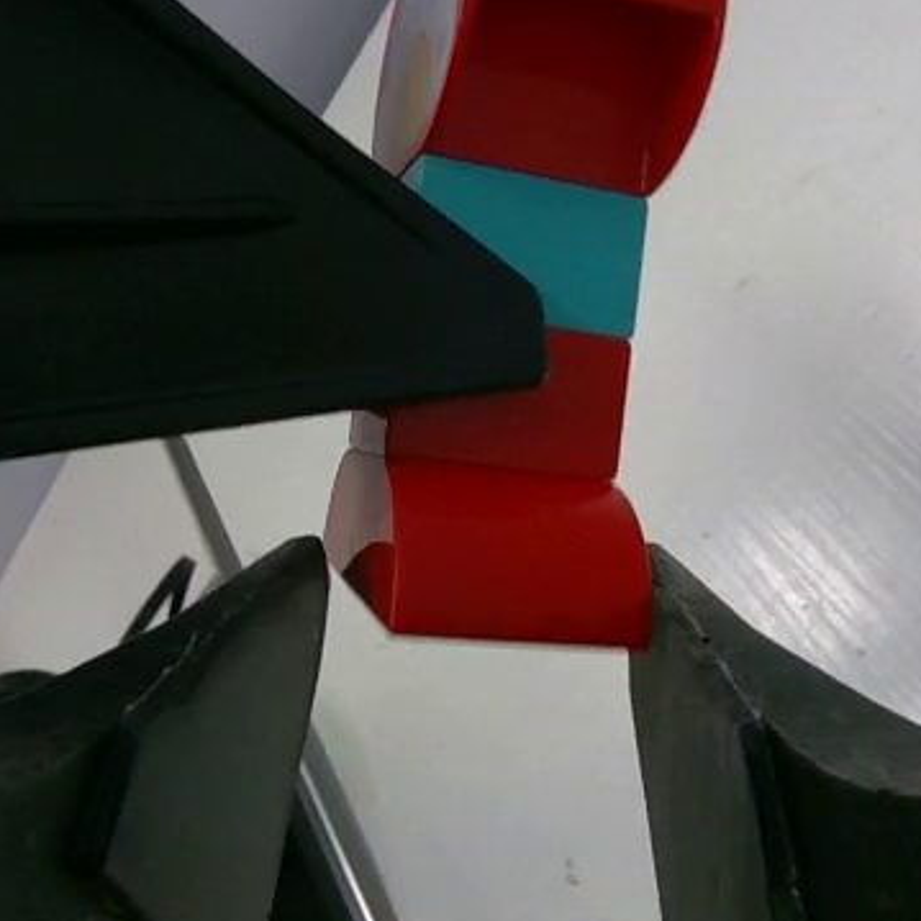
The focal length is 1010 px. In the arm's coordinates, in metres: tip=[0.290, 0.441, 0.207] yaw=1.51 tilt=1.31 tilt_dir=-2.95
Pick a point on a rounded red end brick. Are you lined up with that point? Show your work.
Rounded red end brick: pixel (488, 563)
Going straight down, the gripper lands at: (471, 565)
Error right in the image ≈ 0.023 m
Error up in the image ≈ -0.007 m
Image right, in the arm's axes = (cos(yaw), sin(yaw)) = (cos(1.51), sin(1.51)) = (0.061, 0.998)
Image up, in the arm's axes = (-sin(yaw), cos(yaw)) = (-0.998, 0.061)
Move = error right × image right + error up × image up = 0.023 × (0.061, 0.998) + (-0.007) × (-0.998, 0.061) = (0.008, 0.023) m
New position = tip + move = (0.290, 0.441) + (0.008, 0.023) = (0.298, 0.464) m
Distance to move = √(0.008² + 0.023²) = 0.024 m
Lined up (within 0.02 m)? 0.024 ≥ 0.02, so no
